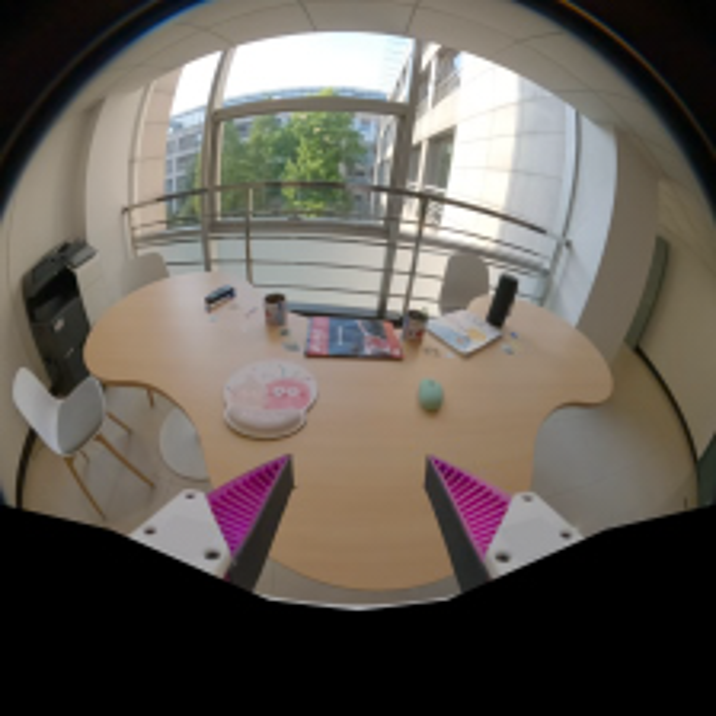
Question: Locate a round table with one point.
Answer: (x=353, y=481)

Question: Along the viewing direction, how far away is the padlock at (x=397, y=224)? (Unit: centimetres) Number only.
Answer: no padlock in this image

